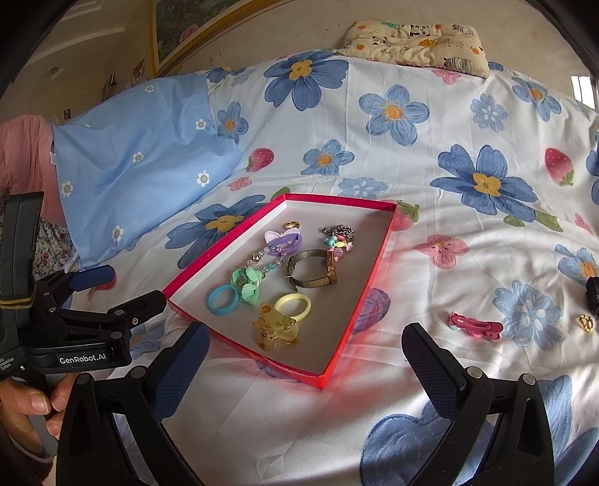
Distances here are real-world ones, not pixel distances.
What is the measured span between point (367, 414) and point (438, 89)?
0.670 m

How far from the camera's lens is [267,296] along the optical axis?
0.824 ft

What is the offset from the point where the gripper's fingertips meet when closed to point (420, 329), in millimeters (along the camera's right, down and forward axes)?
(50, -5, -41)

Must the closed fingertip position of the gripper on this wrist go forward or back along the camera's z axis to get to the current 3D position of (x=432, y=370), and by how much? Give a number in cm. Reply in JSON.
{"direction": "back", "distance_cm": 6.0}

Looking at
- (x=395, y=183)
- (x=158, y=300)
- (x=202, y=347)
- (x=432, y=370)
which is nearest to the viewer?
(x=432, y=370)

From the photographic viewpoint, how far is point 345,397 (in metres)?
0.144

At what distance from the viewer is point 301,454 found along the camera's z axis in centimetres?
10.4

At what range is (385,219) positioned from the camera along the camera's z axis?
33.6cm

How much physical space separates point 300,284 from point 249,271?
5.9 cm

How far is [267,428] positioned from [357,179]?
0.516 meters

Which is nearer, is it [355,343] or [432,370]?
[432,370]

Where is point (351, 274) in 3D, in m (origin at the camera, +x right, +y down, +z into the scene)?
(0.054, 0.021, 0.256)

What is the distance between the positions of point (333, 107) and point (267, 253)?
472 millimetres

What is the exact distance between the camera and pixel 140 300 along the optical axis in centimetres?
13.2

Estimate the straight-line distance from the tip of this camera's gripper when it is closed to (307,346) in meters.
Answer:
0.076

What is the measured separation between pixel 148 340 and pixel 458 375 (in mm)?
308

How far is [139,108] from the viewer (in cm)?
55.7

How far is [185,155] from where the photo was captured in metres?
0.635

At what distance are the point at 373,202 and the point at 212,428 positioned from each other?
14.15 inches

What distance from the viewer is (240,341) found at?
0.206 metres

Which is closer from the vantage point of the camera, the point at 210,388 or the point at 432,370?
the point at 432,370

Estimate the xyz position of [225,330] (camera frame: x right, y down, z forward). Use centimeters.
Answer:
(-8.0, 7.6, 21.9)

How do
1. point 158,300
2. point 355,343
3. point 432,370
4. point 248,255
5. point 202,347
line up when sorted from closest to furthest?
point 432,370 → point 202,347 → point 158,300 → point 355,343 → point 248,255

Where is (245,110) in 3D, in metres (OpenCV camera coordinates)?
(-0.200, -0.503, 0.659)

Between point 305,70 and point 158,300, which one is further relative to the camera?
point 305,70

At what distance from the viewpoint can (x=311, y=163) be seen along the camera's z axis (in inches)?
23.71

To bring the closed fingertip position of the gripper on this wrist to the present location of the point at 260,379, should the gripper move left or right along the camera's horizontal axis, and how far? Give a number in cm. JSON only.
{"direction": "left", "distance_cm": 3.6}
